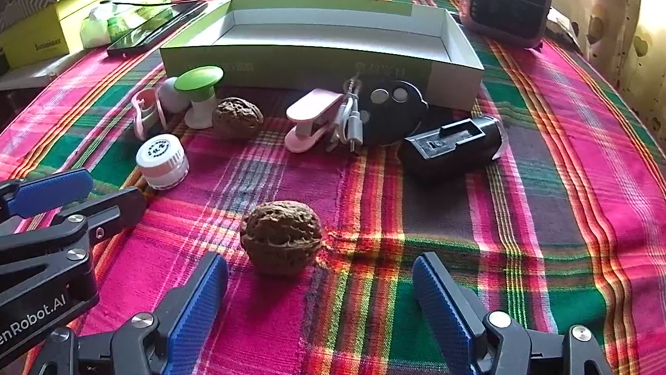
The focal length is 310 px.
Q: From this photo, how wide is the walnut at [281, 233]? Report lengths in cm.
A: 3.1 cm
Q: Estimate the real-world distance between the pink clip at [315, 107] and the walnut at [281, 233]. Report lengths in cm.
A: 8.1 cm
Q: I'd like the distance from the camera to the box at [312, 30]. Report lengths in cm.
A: 30.5 cm
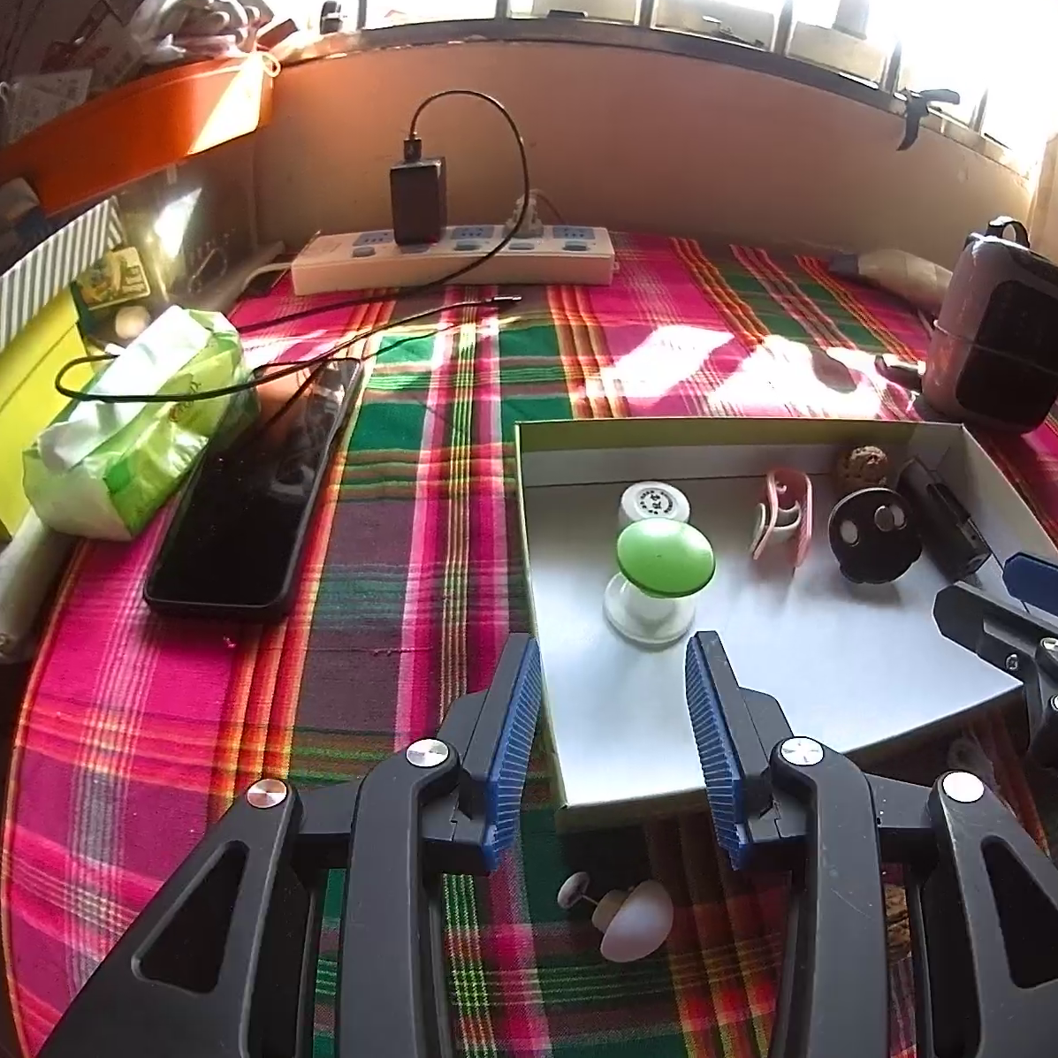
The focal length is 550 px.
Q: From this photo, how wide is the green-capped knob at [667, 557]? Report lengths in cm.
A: 3.2 cm
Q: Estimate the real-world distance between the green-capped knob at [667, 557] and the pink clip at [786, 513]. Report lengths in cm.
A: 7.5 cm
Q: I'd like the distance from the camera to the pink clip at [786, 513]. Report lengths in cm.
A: 22.3 cm
